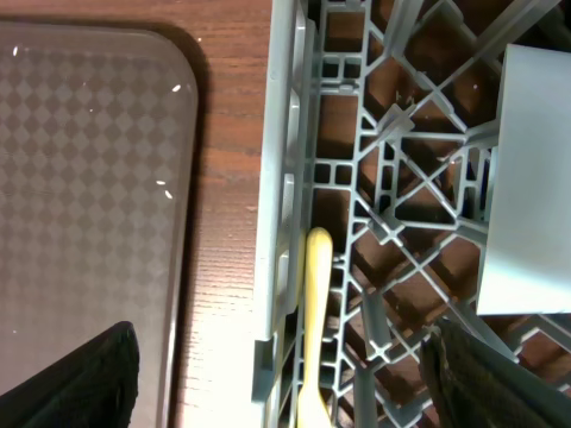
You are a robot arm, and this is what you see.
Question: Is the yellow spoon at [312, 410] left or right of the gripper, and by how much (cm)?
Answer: right 2.4 cm

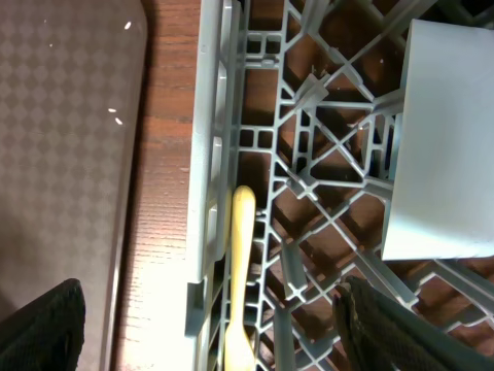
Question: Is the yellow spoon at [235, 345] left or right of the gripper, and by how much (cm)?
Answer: right 2.2 cm

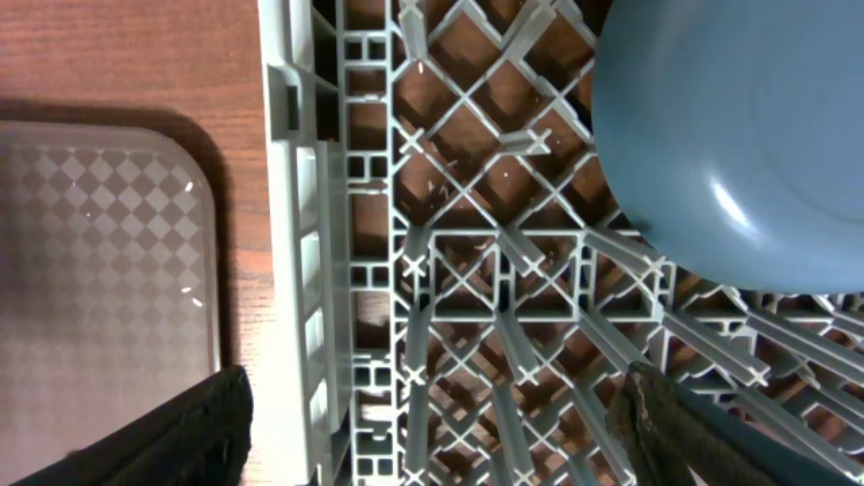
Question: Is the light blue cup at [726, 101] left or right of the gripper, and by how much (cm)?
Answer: right 11.2 cm

